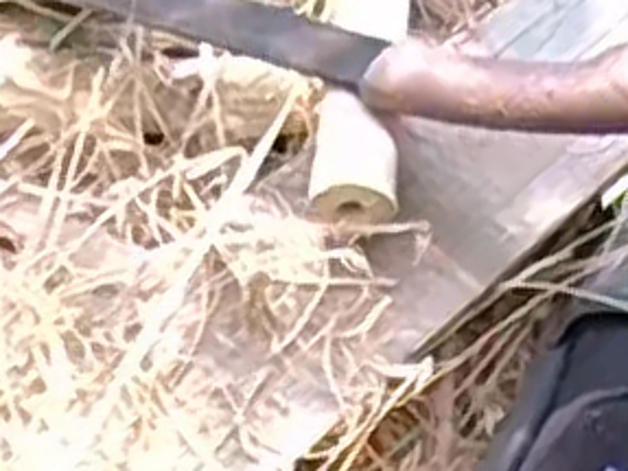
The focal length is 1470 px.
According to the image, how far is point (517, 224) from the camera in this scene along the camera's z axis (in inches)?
26.74

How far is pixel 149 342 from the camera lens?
0.610m

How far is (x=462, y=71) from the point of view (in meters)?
0.606

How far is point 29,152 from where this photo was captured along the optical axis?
2.545ft

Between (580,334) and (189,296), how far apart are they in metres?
0.197

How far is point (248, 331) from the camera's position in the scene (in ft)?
2.045

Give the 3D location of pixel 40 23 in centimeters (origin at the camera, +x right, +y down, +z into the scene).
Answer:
(-15.2, -11.8, 81.3)

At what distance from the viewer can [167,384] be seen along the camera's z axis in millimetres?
605

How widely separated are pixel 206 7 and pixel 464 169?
0.149m

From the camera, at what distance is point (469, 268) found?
68.1cm

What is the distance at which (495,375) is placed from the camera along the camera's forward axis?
2.427 ft

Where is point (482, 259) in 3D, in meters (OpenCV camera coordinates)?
(0.078, 0.011, 0.681)

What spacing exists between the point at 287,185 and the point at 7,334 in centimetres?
14.2

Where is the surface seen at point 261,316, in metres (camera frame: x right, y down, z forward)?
(-0.022, 0.034, 0.628)

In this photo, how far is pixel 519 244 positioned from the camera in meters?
0.678
